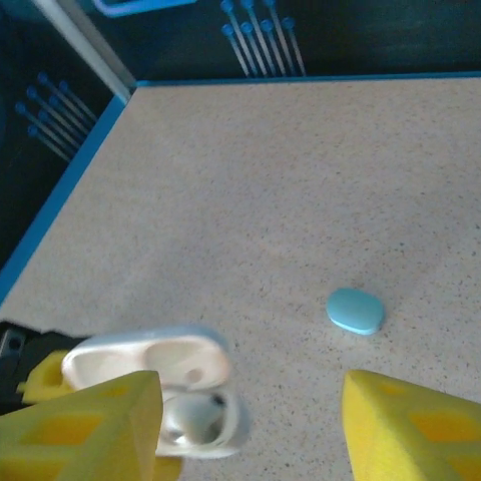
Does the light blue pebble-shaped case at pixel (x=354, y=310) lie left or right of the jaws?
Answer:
Right
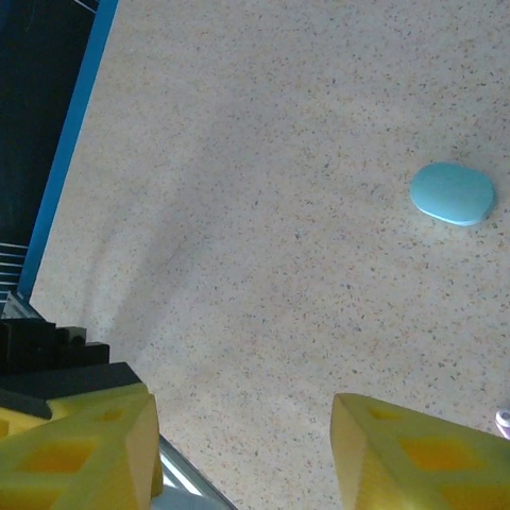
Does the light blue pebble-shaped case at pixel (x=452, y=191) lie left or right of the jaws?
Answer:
Right
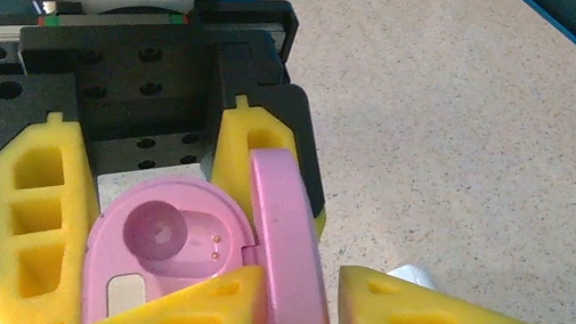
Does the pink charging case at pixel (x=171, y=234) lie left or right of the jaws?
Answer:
Left
